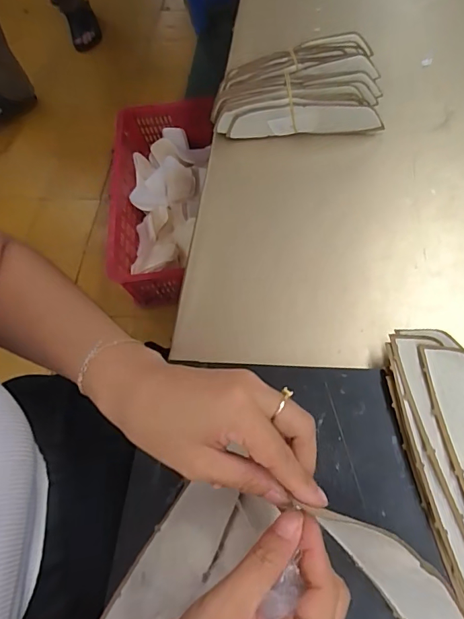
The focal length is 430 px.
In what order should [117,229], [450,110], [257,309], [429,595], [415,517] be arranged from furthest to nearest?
1. [117,229]
2. [450,110]
3. [257,309]
4. [415,517]
5. [429,595]

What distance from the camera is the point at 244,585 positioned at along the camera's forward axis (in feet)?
0.77

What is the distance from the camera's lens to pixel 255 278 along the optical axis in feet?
1.40

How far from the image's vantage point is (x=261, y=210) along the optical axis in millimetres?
467

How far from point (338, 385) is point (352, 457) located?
5.7 cm

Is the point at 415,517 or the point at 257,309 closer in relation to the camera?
the point at 415,517

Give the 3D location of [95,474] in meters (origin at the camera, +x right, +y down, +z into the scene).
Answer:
(-0.107, 0.133, 0.396)

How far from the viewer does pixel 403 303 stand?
0.40 metres

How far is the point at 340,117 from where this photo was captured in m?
0.46

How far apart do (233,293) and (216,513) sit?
0.609ft

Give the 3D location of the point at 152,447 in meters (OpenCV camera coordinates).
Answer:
(-0.042, 0.078, 0.269)

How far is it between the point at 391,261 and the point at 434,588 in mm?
272

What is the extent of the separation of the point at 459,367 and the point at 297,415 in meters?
0.14

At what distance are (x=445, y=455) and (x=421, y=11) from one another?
2.181 feet

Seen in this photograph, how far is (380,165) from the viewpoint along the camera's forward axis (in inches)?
18.12

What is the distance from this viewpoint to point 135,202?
1.29 metres

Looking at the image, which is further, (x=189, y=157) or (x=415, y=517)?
(x=189, y=157)

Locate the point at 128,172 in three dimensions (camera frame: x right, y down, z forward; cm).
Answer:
(-30.7, -43.9, 136.8)

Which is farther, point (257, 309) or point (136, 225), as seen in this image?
point (136, 225)

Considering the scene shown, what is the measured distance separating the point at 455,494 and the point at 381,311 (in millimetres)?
168

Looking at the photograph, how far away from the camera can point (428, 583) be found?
266 millimetres

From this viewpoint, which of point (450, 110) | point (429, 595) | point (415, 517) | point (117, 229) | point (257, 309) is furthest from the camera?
point (117, 229)

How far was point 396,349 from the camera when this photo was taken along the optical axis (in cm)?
34.7
